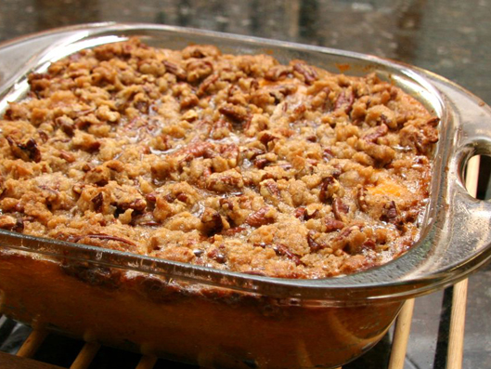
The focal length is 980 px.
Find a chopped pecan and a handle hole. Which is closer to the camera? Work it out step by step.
Chopped pecan: at (106, 238), depth: about 40.4 cm
Handle hole: at (482, 177), depth: about 52.3 cm
Comparison: 40.4 < 52.3
Closer: chopped pecan
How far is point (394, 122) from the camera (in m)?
0.478
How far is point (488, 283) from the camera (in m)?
0.495
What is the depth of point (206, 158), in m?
0.460
